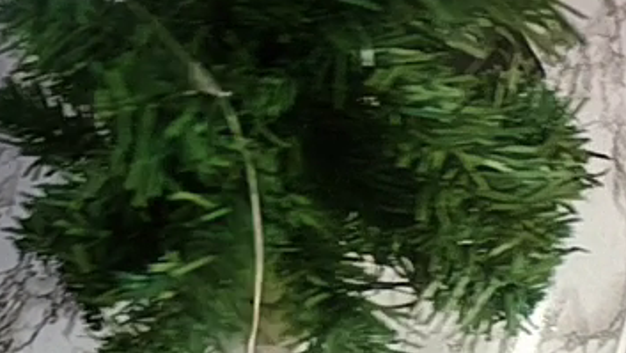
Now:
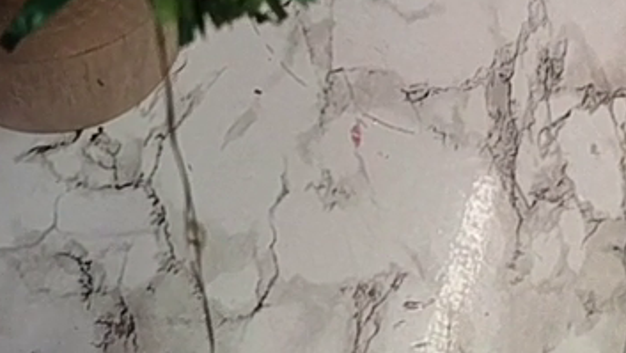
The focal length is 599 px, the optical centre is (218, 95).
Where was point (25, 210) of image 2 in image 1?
out of view
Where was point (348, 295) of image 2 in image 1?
out of view
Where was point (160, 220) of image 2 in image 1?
out of view
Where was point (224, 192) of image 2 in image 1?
out of view
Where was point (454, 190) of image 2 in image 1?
out of view
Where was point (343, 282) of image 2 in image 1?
out of view
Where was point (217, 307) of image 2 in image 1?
out of view
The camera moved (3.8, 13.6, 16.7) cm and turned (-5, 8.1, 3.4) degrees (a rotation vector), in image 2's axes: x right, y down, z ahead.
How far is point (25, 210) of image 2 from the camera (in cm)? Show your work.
Match in image 1: out of view, so can't triangulate
Depth: about 20.3 cm
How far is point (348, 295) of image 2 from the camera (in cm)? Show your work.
Match in image 1: out of view, so can't triangulate
Depth: about 19.9 cm
